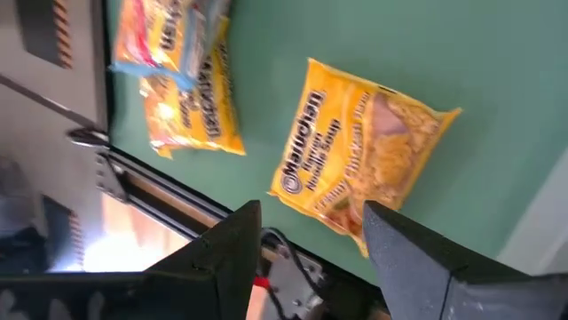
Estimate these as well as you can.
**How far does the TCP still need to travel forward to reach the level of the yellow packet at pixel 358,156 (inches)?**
Around 4.9 in.

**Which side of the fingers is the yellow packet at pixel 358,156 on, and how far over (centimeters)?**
4.8 cm to the right.

